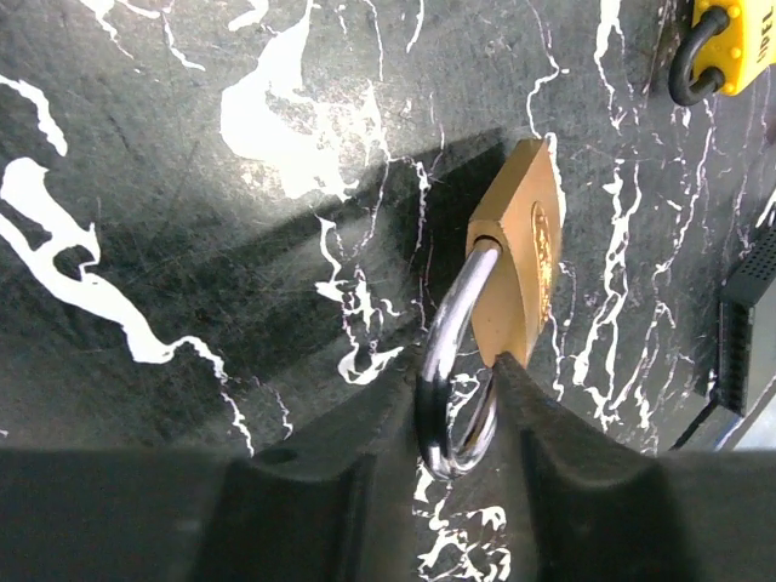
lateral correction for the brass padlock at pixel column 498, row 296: Right 1.2cm
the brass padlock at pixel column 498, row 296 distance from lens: 15.6cm
